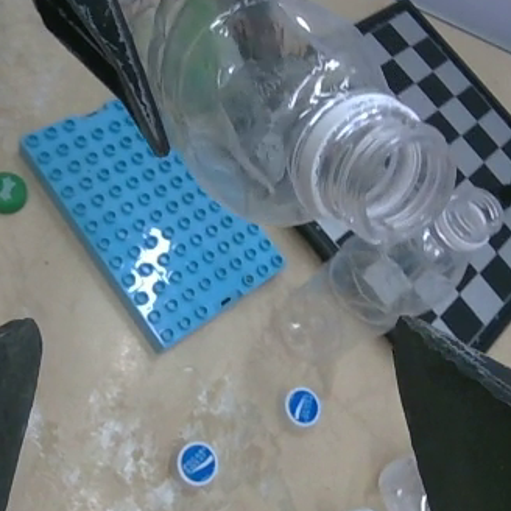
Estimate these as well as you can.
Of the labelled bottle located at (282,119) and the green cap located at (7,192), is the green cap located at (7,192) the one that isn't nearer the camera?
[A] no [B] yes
[B]
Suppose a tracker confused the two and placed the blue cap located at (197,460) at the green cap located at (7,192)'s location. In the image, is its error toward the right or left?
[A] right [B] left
[B]
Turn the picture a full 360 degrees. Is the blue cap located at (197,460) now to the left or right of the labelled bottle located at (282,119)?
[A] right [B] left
[B]
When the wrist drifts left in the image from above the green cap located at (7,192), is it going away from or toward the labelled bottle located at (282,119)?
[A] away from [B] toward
[A]
